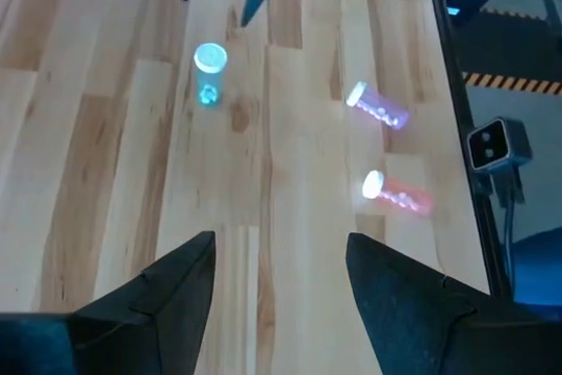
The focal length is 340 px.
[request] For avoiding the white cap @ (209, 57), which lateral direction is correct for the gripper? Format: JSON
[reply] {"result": "right"}
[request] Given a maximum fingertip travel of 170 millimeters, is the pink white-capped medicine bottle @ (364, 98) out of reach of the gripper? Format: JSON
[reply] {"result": true}
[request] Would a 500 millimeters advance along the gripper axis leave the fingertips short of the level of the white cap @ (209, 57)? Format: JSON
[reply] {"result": false}
